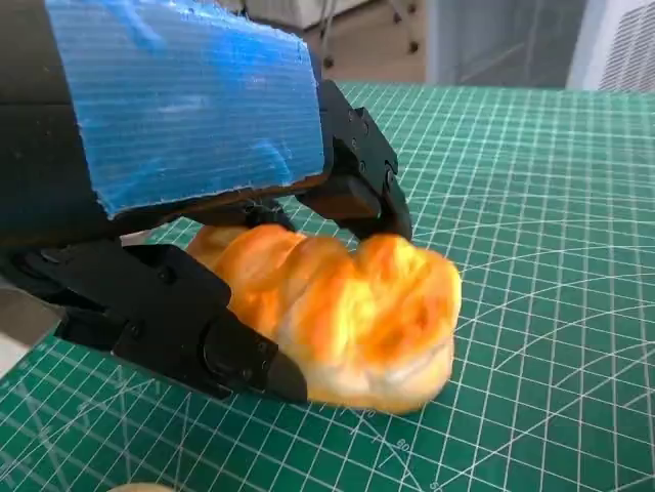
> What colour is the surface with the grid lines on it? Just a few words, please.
Green with white lines
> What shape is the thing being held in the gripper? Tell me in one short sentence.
It is a long, rounded shape with several bumpy lobes.
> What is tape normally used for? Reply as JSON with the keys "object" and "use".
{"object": "tape", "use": "sticking, covering or holding things together"}
> distance from point (172, 428) to the mat near (532, 185)?
The distance is about 205mm.
